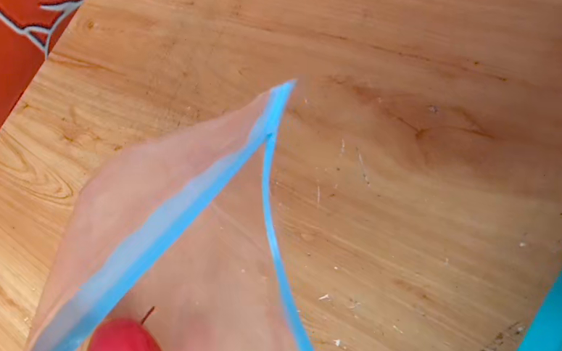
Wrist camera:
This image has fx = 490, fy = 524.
The camera sees the spot at (175,69) at a depth of 0.529 meters.
From the camera's viewpoint, the closer of the spot at (82,291) and the spot at (346,16) is the spot at (82,291).
Seen from the camera, the spot at (1,19) lies at a depth of 0.564 meters.
From the viewpoint of this photo, the spot at (538,63) is 0.457 meters away.
